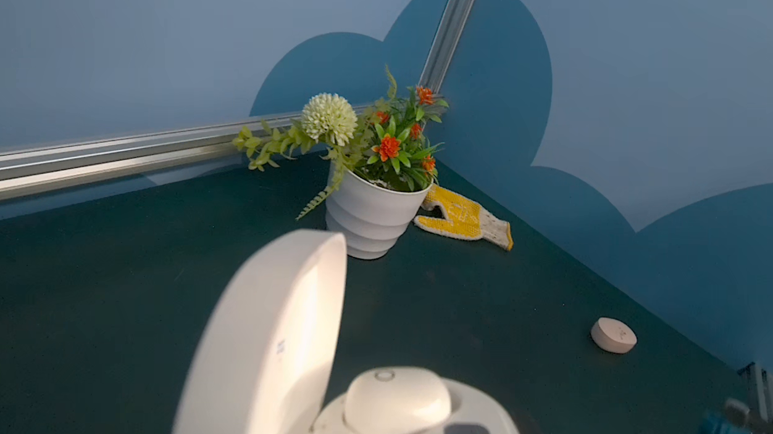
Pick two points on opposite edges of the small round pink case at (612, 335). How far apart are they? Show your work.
Real size ~ 5.8 cm
Edge pixels: (593, 326), (633, 346)
Size in the image = sqrt((633 - 593)**2 + (346 - 326)**2) = 45 px
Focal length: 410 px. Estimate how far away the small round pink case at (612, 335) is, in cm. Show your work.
Depth = focal length * real size / size in the image = 410 * 5.8 / 45 = 52.8 cm
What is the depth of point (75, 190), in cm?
44.1
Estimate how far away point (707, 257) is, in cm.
67.4
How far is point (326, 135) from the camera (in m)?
0.462
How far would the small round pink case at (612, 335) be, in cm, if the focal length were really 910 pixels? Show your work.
Depth = focal length * real size / size in the image = 910 * 5.8 / 45 = 117.3 cm
